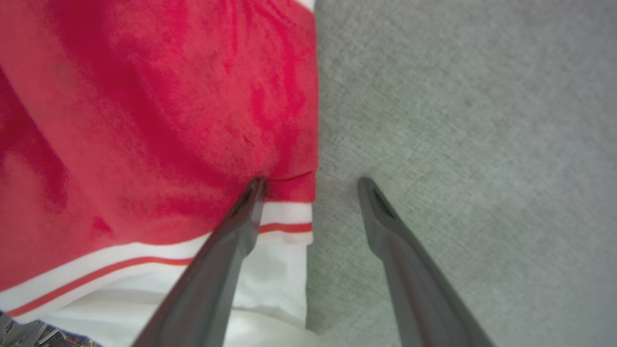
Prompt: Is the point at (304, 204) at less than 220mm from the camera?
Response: Yes.

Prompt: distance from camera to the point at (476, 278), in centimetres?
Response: 11.9cm.

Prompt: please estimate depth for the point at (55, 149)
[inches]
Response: 3.2in.

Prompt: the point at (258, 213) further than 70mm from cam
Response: Yes.

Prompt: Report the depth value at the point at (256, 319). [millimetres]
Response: 113mm.

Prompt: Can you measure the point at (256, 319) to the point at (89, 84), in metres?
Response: 0.119m.

